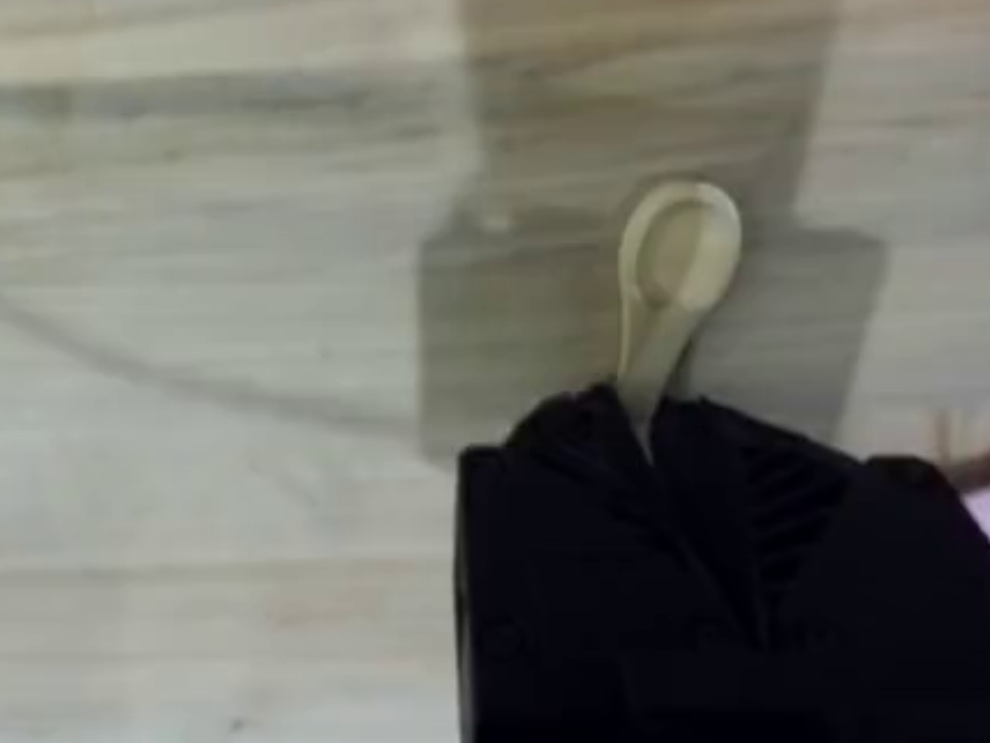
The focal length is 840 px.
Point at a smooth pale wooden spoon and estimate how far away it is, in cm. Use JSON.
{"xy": [685, 232], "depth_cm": 19.1}
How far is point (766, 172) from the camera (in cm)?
17.9
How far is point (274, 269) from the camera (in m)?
0.191
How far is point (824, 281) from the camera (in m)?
0.192
